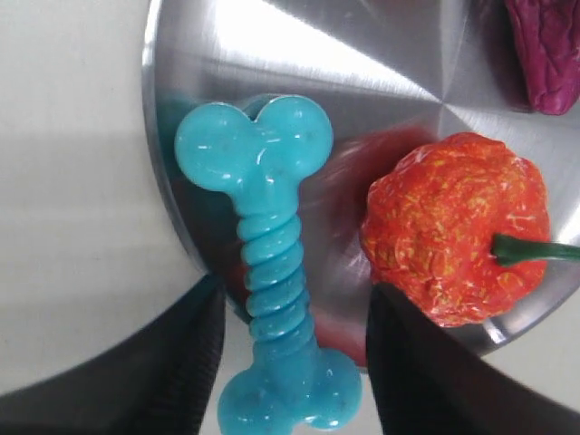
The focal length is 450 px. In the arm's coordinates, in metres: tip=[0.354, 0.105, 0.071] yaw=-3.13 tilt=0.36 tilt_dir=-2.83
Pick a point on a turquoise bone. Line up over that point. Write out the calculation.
Turquoise bone: at (272, 263)
Going straight down, the gripper lands at: (245, 258)
Offset right in the image ~ 0.009 m
Offset up in the image ~ 0.000 m
Image right, in the arm's axes = (cos(yaw), sin(yaw)) = (cos(-3.13), sin(-3.13)) = (-1.000, -0.012)
Image up, in the arm's axes = (-sin(yaw), cos(yaw)) = (0.012, -1.000)
Move = offset right * image right + offset up * image up = 0.009 * (-1.000, -0.012) + 0.000 * (0.012, -1.000) = (-0.009, 0.000) m
New position = tip + move = (0.354, 0.105) + (-0.009, 0.000) = (0.345, 0.105) m
Distance to move = sqrt((-0.009)**2 + 0.000**2) = 0.009 m
Lined up already (within 0.02 m)? 0.009 < 0.02, so yes
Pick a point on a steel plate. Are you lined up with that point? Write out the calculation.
Steel plate: at (272, 55)
Going straight down, the gripper lands at: (245, 258)
Offset right in the image ~ 0.019 m
Offset up in the image ~ 0.074 m
Image right, in the arm's axes = (cos(yaw), sin(yaw)) = (cos(-3.13), sin(-3.13)) = (-1.000, -0.012)
Image up, in the arm's axes = (-sin(yaw), cos(yaw)) = (0.012, -1.000)
Move = offset right * image right + offset up * image up = 0.019 * (-1.000, -0.012) + 0.074 * (0.012, -1.000) = (-0.018, -0.074) m
New position = tip + move = (0.354, 0.105) + (-0.018, -0.074) = (0.336, 0.031) m
Distance to move = sqrt((-0.018)**2 + (-0.074)**2) = 0.076 m
Lined up (within 0.02 m)? 0.076 >= 0.02, so no
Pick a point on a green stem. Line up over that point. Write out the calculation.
Green stem: at (521, 250)
Going straight down, the gripper lands at: (245, 258)
Offset right in the image ~ 0.095 m
Offset up in the image ~ 0.006 m
Image right, in the arm's axes = (cos(yaw), sin(yaw)) = (cos(-3.13), sin(-3.13)) = (-1.000, -0.012)
Image up, in the arm's axes = (-sin(yaw), cos(yaw)) = (0.012, -1.000)
Move = offset right * image right + offset up * image up = 0.095 * (-1.000, -0.012) + 0.006 * (0.012, -1.000) = (-0.095, -0.007) m
New position = tip + move = (0.354, 0.105) + (-0.095, -0.007) = (0.259, 0.098) m
Distance to move = sqrt((-0.095)**2 + (-0.007)**2) = 0.095 m
Lined up already (within 0.02 m)? 0.095 >= 0.02, so no
